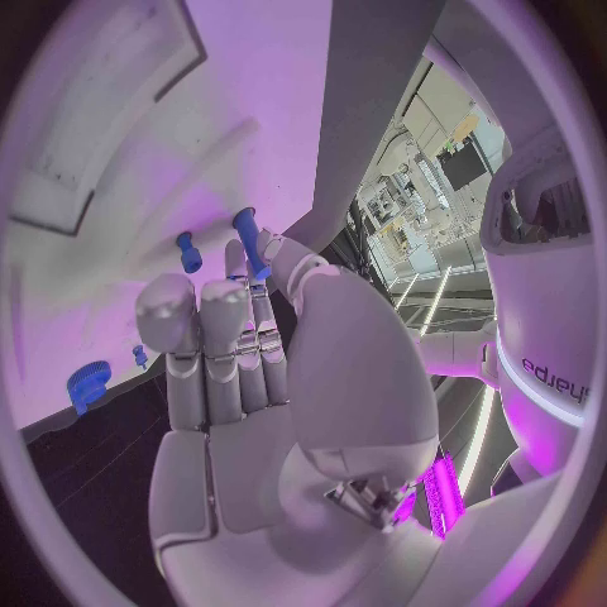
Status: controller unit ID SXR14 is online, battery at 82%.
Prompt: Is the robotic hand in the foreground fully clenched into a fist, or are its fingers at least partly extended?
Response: The fingers of the hand are at least partly extended rather than clenched into a fist.

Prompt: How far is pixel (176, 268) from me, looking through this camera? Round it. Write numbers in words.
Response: Twelve centimetres

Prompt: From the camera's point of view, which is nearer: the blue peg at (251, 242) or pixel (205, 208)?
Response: Pixel (205, 208)

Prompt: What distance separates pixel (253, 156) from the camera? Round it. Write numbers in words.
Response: Nine centimetres

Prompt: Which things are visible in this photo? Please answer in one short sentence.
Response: The view includes a robotic hand, several blue parts on a pale panel, part of a robot's body with dark lettering, and a room with bright strips of light.

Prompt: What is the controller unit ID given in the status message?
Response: The unit ID is SXR14.

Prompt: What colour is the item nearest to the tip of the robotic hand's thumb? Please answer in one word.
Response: Blue

